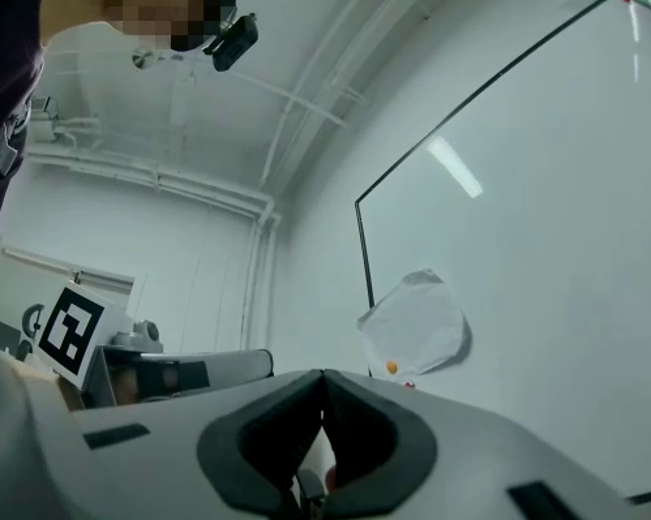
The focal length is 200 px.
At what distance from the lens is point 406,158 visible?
575mm

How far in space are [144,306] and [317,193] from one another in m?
2.09

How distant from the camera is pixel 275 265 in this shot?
2.35m

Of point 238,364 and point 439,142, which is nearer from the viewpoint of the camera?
point 238,364

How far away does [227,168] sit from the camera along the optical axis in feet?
8.37

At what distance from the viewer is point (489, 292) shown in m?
0.30

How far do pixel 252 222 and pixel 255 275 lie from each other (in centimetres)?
73.5

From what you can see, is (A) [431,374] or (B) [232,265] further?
(B) [232,265]

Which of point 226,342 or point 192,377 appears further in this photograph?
point 226,342

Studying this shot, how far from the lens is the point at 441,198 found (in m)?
0.44

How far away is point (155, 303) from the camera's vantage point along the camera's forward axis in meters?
1.50

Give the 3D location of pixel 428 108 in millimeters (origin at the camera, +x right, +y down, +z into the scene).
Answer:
(600, -895, 938)

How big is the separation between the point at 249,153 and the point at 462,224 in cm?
280.7

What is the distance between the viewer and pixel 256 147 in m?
2.38

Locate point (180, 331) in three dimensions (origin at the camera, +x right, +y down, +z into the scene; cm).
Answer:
(-135.4, 65.3, 152.3)

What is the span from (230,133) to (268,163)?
2.604ft

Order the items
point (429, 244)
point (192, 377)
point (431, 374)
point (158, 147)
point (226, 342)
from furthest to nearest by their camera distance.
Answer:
point (158, 147)
point (226, 342)
point (429, 244)
point (431, 374)
point (192, 377)

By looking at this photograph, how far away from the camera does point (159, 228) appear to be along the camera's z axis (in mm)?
1794

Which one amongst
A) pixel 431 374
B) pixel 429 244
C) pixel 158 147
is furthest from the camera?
pixel 158 147

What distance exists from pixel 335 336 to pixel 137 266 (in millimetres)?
2022

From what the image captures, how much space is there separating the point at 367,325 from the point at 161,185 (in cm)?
255.6

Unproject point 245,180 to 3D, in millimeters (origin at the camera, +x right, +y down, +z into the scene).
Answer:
(-1161, -1182, 2701)

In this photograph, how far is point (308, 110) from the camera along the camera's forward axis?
1782mm
